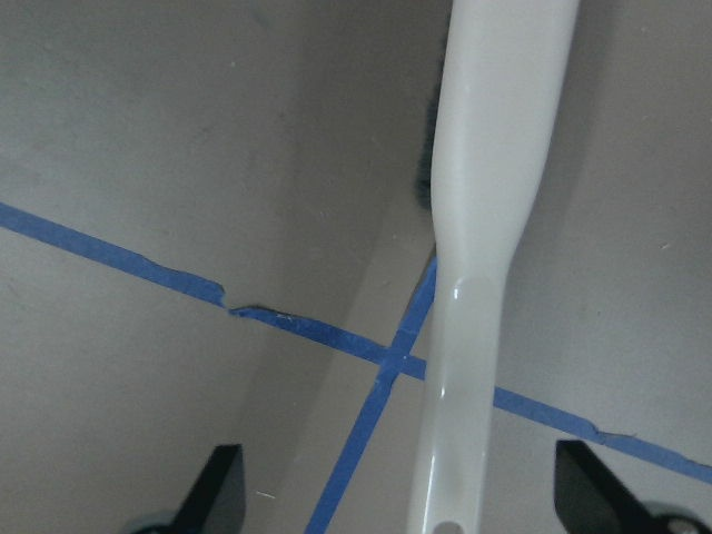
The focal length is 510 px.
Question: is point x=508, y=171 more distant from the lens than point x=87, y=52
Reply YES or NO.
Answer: NO

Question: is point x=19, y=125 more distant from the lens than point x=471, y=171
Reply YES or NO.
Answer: YES

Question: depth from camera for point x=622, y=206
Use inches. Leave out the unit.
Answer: 8.9

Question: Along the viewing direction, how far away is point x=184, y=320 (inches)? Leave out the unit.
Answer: 9.1

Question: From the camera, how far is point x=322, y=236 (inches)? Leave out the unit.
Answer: 8.9

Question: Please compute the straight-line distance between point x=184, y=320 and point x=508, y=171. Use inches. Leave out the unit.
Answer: 6.0

